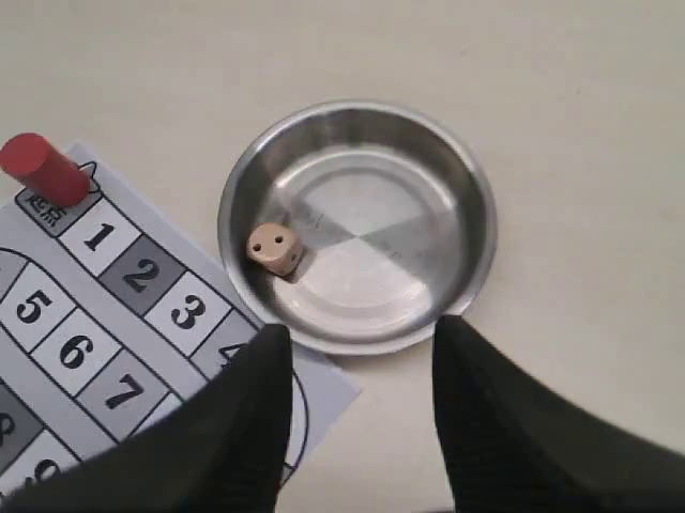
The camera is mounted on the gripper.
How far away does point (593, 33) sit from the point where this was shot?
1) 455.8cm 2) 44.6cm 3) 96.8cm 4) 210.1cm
2
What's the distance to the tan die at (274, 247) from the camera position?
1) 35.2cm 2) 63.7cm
1
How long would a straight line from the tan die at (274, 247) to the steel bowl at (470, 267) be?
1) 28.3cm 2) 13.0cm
2
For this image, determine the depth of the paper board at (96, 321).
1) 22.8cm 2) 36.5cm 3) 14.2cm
2
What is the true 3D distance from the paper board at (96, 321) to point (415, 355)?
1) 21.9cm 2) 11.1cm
1
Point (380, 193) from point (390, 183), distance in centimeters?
1.1cm
